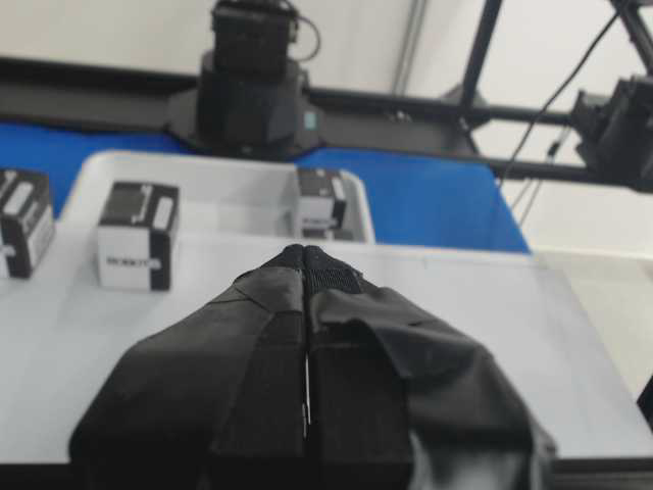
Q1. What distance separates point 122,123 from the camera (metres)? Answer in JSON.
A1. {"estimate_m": 0.78}

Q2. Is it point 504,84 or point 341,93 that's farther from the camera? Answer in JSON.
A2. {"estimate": "point 504,84"}

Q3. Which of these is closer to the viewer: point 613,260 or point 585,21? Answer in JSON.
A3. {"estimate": "point 585,21"}

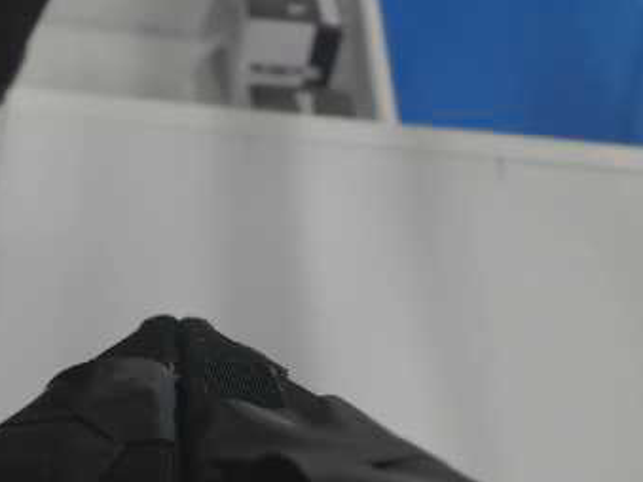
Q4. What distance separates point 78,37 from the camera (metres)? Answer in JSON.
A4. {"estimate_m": 0.62}

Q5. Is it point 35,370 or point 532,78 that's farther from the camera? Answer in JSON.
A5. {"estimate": "point 532,78"}

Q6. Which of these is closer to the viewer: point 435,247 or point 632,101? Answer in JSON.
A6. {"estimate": "point 435,247"}

